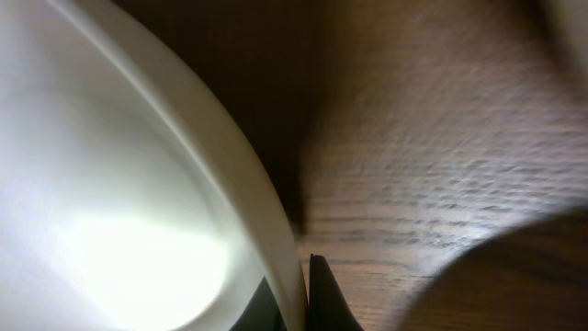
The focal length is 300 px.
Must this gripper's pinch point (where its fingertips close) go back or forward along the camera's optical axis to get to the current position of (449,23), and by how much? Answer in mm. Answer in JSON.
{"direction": "back", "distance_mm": 21}

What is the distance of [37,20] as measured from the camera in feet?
0.295

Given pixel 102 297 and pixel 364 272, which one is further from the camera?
pixel 102 297

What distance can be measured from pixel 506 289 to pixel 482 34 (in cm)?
8.2

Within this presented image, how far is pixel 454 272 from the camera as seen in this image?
0.328ft

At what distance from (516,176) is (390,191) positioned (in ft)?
0.115

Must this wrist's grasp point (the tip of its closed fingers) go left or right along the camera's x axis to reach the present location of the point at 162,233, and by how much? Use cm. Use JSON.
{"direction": "left", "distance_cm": 4.8}

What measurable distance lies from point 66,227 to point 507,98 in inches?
6.32

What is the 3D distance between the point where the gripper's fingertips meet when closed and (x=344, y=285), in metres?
0.028

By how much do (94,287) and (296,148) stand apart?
114 mm

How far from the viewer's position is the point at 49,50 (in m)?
0.092

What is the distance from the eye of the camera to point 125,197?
108mm

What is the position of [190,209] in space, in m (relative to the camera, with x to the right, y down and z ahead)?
(-0.035, 0.016, 0.104)

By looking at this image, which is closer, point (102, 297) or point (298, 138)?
point (298, 138)

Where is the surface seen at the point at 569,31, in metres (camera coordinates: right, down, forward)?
(0.066, -0.031, 0.070)

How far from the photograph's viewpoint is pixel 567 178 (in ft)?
0.270

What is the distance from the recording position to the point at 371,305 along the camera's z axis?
112 millimetres

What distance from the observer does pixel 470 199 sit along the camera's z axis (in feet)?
0.294

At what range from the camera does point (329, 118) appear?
89 mm

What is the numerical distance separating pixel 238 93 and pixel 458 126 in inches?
2.54

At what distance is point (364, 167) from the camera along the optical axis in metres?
0.093

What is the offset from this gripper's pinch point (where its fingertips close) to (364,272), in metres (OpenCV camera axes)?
(0.026, 0.004, 0.012)

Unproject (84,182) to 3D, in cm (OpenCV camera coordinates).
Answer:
(-7.6, 0.7, 11.0)

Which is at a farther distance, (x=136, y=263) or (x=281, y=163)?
(x=136, y=263)

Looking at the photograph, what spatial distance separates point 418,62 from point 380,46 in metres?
0.011
